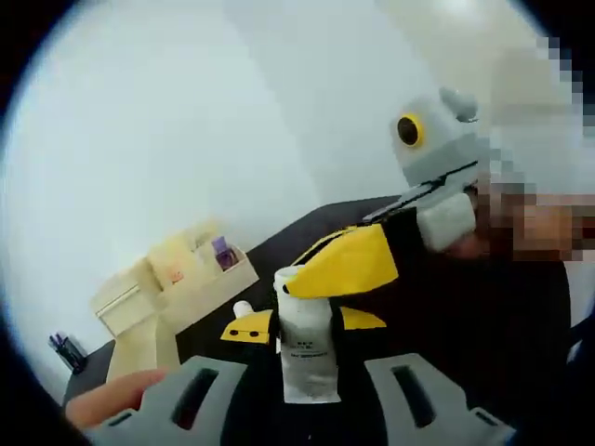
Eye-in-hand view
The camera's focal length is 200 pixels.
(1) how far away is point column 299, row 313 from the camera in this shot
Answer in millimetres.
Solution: Roughly 94 mm from the viewpoint.
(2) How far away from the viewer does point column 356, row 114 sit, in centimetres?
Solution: Roughly 44.7 cm from the viewpoint.
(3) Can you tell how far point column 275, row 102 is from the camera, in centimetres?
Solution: About 62.0 cm.
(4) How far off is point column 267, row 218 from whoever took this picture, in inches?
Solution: Looks like 24.6 in.
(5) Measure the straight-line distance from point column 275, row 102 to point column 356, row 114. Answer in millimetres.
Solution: Estimated: 334 mm.
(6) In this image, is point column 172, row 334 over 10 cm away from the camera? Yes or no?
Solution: yes
